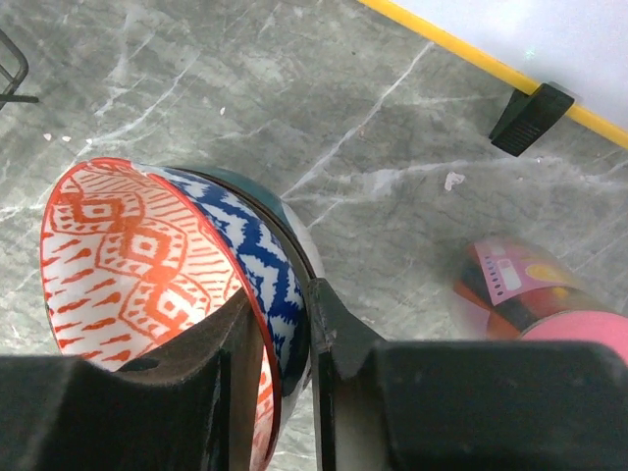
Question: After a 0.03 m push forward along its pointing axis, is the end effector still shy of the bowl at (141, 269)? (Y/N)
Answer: N.

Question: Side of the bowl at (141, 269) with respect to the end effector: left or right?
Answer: Left.

